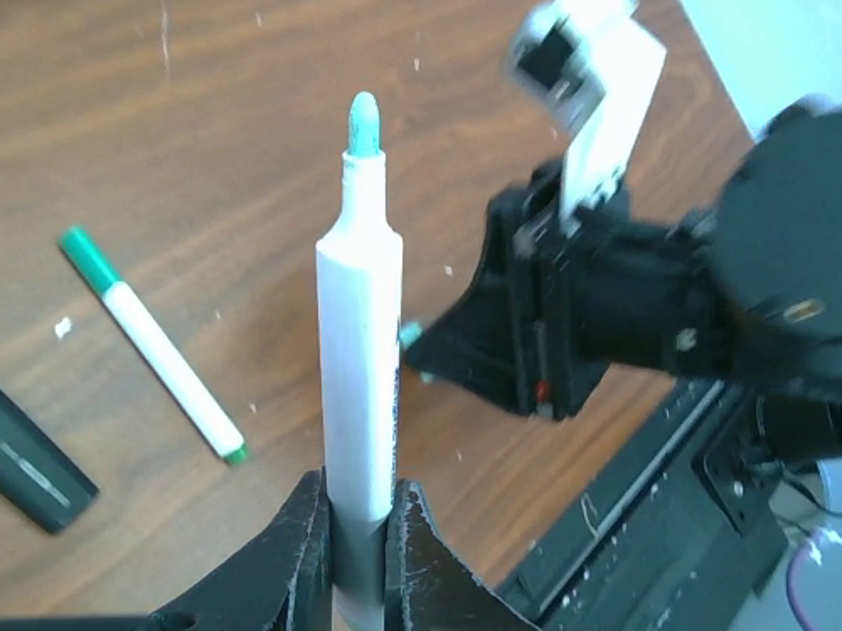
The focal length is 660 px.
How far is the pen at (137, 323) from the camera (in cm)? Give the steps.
Actual size ≈ 12.3 cm
Opposite edges: (67, 230), (242, 461)
Size in pixels = √((242 − 67)² + (461 − 230)²) = 290 px
Depth = focal length × actual size / size in pixels = 660 × 12.3 / 290 = 28.0 cm
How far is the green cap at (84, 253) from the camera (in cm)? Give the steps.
Actual size ≈ 2.8 cm
Opposite edges: (68, 232), (110, 287)
Size in pixels = √((110 − 68)² + (287 − 232)²) = 69 px
Depth = focal length × actual size / size in pixels = 660 × 2.8 / 69 = 26.8 cm
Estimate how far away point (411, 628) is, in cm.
7.3
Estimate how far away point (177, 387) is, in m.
0.287
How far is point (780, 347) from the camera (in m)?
0.184
